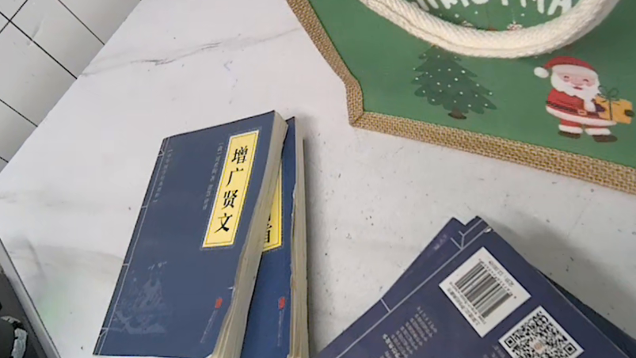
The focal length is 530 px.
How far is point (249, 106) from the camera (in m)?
0.503
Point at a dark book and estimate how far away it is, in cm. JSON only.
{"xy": [174, 322], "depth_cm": 36.7}
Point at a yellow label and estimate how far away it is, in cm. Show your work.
Location: (243, 144)
Opposite edges: (218, 246), (245, 133)
Size in pixels = √((245 − 218)² + (246 − 133)²) = 116 px
Real size ≈ 8.9 cm
Depth = focal length × real size / size in pixels = 530 × 8.9 / 116 = 40.7 cm
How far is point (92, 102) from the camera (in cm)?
65.3
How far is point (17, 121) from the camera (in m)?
0.722
